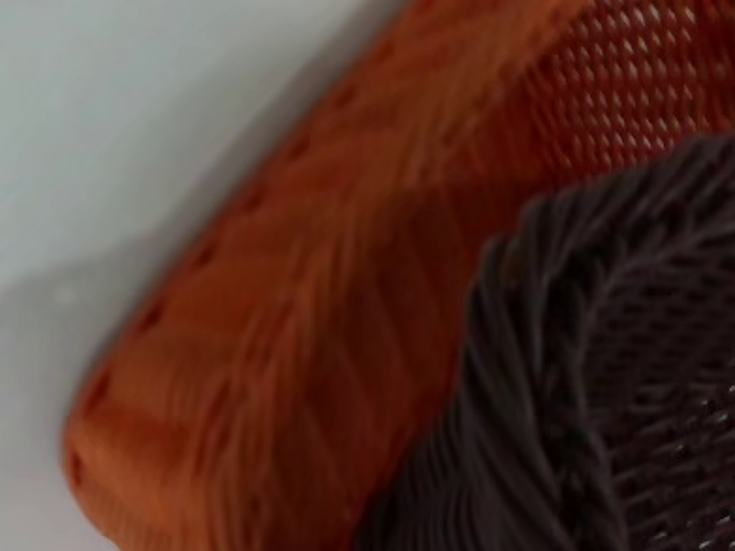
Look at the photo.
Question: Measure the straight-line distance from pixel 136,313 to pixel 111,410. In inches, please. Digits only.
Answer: 1.7

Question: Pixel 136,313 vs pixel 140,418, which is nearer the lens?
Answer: pixel 140,418

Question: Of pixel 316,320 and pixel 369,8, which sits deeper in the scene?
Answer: pixel 369,8

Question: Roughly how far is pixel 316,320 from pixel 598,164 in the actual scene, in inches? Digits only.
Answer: 9.2

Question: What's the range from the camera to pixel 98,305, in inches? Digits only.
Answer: 11.9

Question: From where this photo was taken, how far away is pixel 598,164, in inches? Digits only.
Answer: 17.6

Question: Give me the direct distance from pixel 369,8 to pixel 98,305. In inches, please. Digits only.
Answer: 5.3

